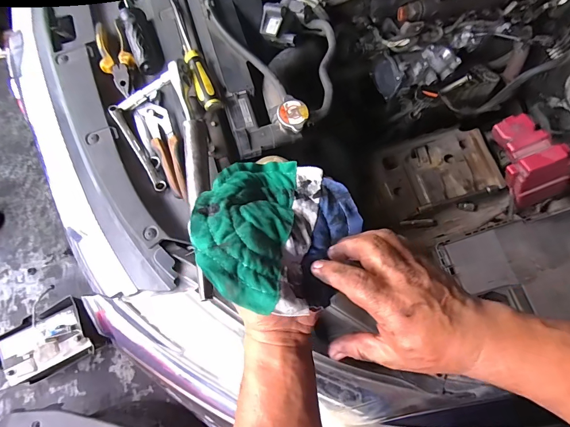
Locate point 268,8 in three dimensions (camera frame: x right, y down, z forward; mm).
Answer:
(-27, -324, 555)

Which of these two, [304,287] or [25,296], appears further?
[25,296]

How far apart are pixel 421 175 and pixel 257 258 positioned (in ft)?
1.697

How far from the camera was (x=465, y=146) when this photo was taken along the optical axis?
737mm

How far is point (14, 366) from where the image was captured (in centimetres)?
123.3

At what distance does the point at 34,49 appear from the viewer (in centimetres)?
61.4

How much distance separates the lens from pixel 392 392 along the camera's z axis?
418 mm

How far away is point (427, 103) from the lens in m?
0.665

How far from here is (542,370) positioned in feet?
0.841

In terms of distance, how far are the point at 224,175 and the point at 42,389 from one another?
158.2cm

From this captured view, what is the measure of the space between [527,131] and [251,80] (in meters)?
0.417

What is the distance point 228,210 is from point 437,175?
0.530 meters

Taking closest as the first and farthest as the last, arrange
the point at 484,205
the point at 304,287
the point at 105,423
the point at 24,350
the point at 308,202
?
the point at 304,287 → the point at 308,202 → the point at 484,205 → the point at 105,423 → the point at 24,350

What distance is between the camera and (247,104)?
536 mm

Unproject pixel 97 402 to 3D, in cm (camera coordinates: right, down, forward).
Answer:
(-75.4, 76.4, 142.1)

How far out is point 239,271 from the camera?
1.014ft

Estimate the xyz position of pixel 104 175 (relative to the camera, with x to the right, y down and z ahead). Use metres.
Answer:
(-0.265, -0.055, 0.517)

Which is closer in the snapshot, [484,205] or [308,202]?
[308,202]

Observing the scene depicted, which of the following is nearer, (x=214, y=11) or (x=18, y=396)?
(x=214, y=11)

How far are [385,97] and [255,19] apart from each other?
31.6cm

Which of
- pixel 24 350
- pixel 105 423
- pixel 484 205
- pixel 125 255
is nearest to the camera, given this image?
pixel 125 255

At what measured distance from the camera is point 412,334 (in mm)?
272

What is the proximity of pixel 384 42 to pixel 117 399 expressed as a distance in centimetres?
156.7
